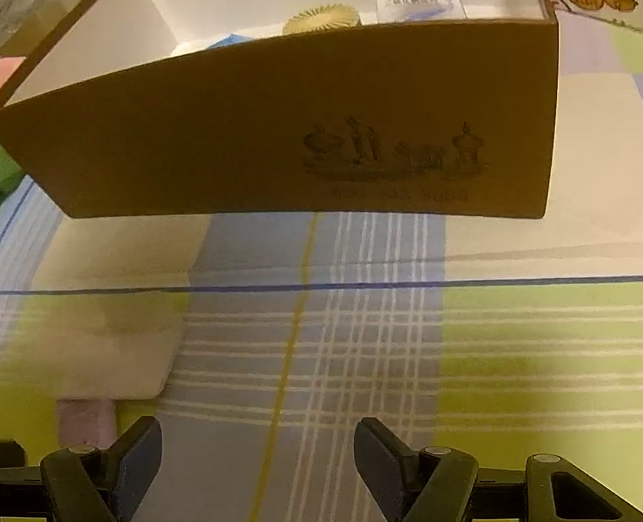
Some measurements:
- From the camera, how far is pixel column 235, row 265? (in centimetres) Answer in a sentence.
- The range from the camera to pixel column 235, row 265 is 28.7cm.
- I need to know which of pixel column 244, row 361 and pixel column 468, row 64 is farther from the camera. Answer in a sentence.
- Out of pixel column 244, row 361 and pixel column 468, row 64, the one further from the camera is pixel column 244, row 361.
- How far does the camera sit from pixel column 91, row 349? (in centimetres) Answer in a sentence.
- Pixel column 91, row 349 is at a depth of 27.9cm.
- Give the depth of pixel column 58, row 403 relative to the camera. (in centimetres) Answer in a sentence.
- The z-distance from the camera to pixel column 58, row 403 is 25.6cm.
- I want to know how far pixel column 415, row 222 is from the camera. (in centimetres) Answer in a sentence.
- The depth of pixel column 415, row 222 is 27.1cm.
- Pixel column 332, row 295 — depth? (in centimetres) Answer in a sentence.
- The estimated depth of pixel column 332, row 295 from the camera is 25.9cm.
